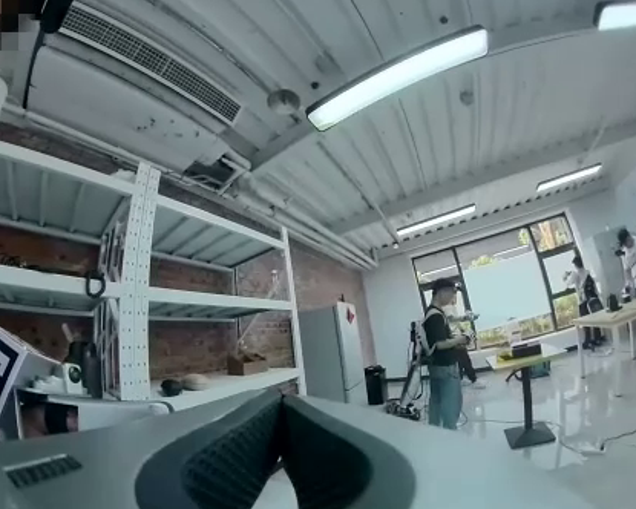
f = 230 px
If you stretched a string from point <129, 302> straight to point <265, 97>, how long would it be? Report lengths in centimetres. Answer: 165 centimetres
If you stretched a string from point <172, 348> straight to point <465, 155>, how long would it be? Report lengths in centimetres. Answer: 347 centimetres
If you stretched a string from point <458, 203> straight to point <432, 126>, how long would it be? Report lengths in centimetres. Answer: 201 centimetres
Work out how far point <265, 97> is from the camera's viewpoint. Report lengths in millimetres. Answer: 1552 millimetres
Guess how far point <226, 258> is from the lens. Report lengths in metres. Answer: 1.64 metres
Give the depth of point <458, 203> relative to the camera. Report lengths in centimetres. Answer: 363 centimetres
